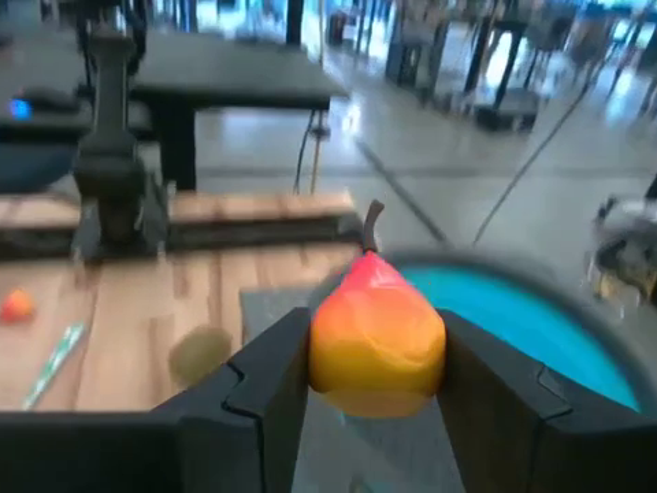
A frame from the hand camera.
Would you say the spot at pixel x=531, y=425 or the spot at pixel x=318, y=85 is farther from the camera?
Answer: the spot at pixel x=318, y=85
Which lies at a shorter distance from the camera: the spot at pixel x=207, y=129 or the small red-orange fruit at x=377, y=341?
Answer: the small red-orange fruit at x=377, y=341
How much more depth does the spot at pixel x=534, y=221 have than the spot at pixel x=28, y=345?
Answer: 228.5cm
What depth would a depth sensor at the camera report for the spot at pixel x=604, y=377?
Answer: 26.4cm
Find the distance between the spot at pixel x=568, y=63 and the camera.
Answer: 489.0cm
